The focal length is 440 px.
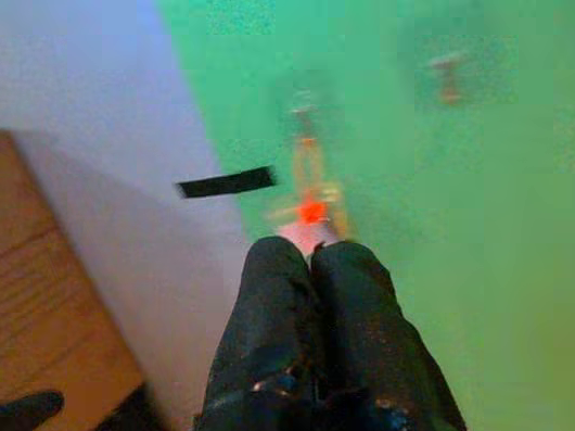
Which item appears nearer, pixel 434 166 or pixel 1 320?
pixel 434 166

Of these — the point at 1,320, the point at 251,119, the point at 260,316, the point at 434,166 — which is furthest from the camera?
the point at 1,320

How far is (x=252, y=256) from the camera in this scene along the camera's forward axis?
0.088m

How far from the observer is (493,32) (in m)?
0.257

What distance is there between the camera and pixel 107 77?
444 mm

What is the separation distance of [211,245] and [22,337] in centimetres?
29.6

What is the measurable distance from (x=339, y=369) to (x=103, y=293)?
653mm

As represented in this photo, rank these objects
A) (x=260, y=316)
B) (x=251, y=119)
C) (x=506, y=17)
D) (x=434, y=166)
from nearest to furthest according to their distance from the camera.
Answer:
(x=260, y=316) < (x=506, y=17) < (x=434, y=166) < (x=251, y=119)

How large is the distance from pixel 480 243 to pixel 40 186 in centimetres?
55.8

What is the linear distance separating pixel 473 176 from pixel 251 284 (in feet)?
0.848

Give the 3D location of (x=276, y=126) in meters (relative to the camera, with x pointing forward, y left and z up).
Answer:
(0.357, 0.009, 0.072)

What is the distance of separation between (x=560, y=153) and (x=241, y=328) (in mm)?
267

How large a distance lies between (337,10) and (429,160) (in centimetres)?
11.8

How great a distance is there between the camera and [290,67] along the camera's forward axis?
0.330 m

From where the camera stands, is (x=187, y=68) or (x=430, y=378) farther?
(x=187, y=68)

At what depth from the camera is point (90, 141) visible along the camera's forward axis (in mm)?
506

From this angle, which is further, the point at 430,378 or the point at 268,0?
the point at 268,0

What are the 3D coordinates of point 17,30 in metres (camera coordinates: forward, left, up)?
(0.492, 0.305, 0.209)

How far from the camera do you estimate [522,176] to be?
0.281m

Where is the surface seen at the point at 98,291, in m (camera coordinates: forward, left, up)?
(0.644, 0.281, -0.113)

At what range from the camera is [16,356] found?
0.542 meters

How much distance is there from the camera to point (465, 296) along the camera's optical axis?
33.6cm

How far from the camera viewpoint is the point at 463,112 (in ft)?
0.928
